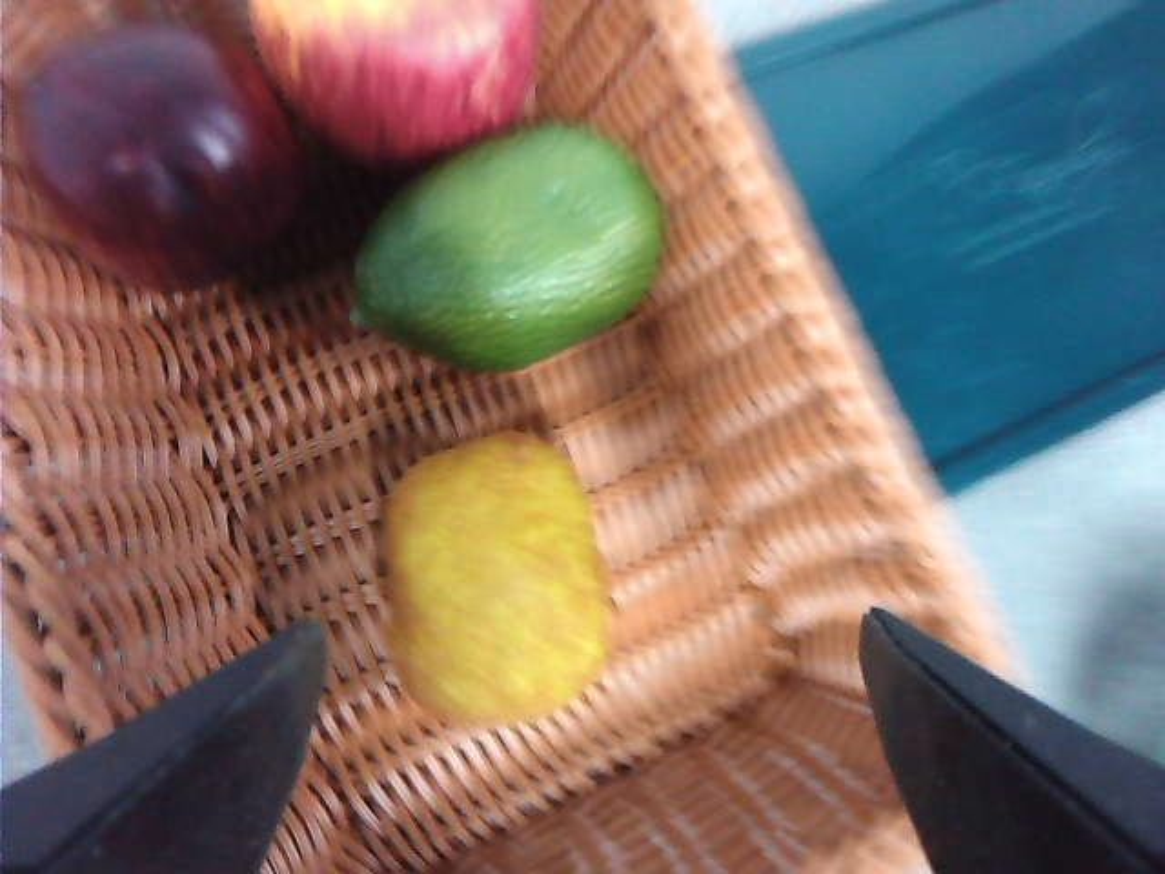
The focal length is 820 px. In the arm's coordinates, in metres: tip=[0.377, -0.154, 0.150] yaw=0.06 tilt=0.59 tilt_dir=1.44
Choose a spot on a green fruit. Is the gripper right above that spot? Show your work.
Green fruit: at (512, 246)
Going straight down, the gripper lands at: (564, 633)
Error right in the image ≈ -0.014 m
Error up in the image ≈ 0.090 m
Image right, in the arm's axes = (cos(yaw), sin(yaw)) = (cos(0.06), sin(0.06)) = (0.998, 0.060)
Image up, in the arm's axes = (-sin(yaw), cos(yaw)) = (-0.060, 0.998)
Move = error right · image right + error up · image up = -0.014 · (0.998, 0.060) + 0.090 · (-0.060, 0.998) = (-0.019, 0.089) m
Goal = tip + move = (0.377, -0.154) + (-0.019, 0.089) = (0.358, -0.065) m
Distance to move = √((-0.019)² + 0.089²) = 0.091 m
Lined up (within 0.02 m)? 0.091 ≥ 0.02, so no
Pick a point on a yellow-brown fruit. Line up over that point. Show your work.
Yellow-brown fruit: at (497, 576)
Going straight down, the gripper lands at: (564, 633)
Error right in the image ≈ -0.015 m
Error up in the image ≈ 0.012 m
Image right, in the arm's axes = (cos(yaw), sin(yaw)) = (cos(0.06), sin(0.06)) = (0.998, 0.060)
Image up, in the arm's axes = (-sin(yaw), cos(yaw)) = (-0.060, 0.998)
Move = error right · image right + error up · image up = -0.015 · (0.998, 0.060) + 0.012 · (-0.060, 0.998) = (-0.016, 0.011) m
Goal = tip + move = (0.377, -0.154) + (-0.016, 0.011) = (0.361, -0.143) m
Distance to move = √((-0.016)² + 0.011²) = 0.019 m
Lined up before moving (within 0.02 m)? 0.019 < 0.02, so yes
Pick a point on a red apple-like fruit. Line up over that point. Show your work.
Red apple-like fruit: at (394, 64)
Going straight down, the gripper lands at: (564, 633)
Error right in the image ≈ -0.040 m
Error up in the image ≈ 0.127 m
Image right, in the arm's axes = (cos(yaw), sin(yaw)) = (cos(0.06), sin(0.06)) = (0.998, 0.060)
Image up, in the arm's axes = (-sin(yaw), cos(yaw)) = (-0.060, 0.998)
Move = error right · image right + error up · image up = -0.040 · (0.998, 0.060) + 0.127 · (-0.060, 0.998) = (-0.048, 0.124) m
Goal = tip + move = (0.377, -0.154) + (-0.048, 0.124) = (0.329, -0.030) m
Distance to move = √((-0.048)² + 0.124²) = 0.133 m
Lined up before moving (within 0.02 m)? 0.133 ≥ 0.02, so no
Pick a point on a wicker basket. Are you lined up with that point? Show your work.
Wicker basket: at (730, 457)
Going straight down, the gripper lands at: (564, 633)
Error right in the image ≈ 0.051 m
Error up in the image ≈ 0.048 m
Image right, in the arm's axes = (cos(yaw), sin(yaw)) = (cos(0.06), sin(0.06)) = (0.998, 0.060)
Image up, in the arm's axes = (-sin(yaw), cos(yaw)) = (-0.060, 0.998)
Move = error right · image right + error up · image up = 0.051 · (0.998, 0.060) + 0.048 · (-0.060, 0.998) = (0.048, 0.051) m
Goal = tip + move = (0.377, -0.154) + (0.048, 0.051) = (0.425, -0.103) m
Distance to move = √(0.048² + 0.051²) = 0.070 m
Lined up (within 0.02 m)? 0.070 ≥ 0.02, so no
